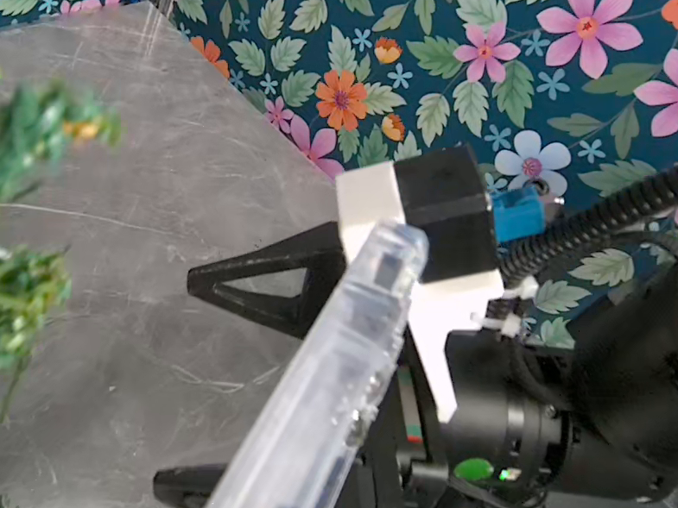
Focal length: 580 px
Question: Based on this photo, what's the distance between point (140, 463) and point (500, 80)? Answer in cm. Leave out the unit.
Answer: 59.4

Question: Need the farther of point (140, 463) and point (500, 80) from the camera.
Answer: point (500, 80)

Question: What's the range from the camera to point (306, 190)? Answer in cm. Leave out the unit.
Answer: 83.1

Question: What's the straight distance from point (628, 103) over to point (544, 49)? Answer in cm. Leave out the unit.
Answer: 10.6

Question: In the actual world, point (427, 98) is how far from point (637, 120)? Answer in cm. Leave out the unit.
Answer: 24.4

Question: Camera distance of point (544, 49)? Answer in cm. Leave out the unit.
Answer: 72.5

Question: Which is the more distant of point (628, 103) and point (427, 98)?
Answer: point (427, 98)

